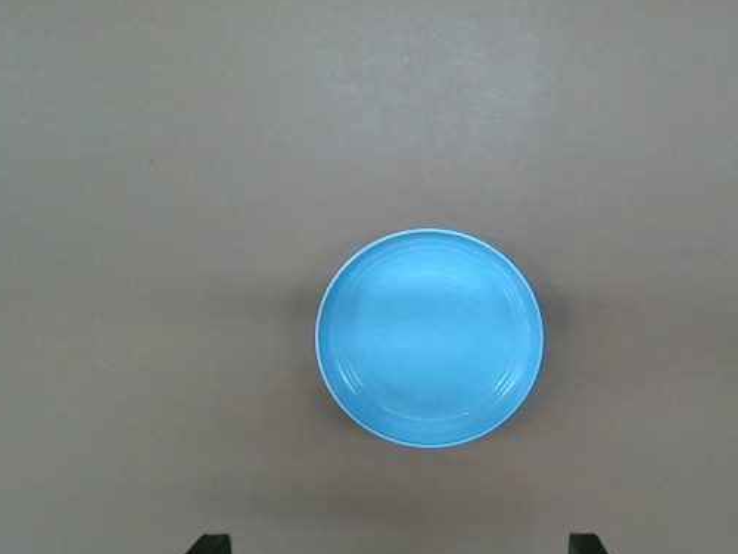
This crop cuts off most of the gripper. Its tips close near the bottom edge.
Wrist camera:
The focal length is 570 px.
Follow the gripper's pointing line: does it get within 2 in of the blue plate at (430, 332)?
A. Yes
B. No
A.

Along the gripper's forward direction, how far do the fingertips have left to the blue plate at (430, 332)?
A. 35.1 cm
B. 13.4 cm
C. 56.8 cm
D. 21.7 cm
A.

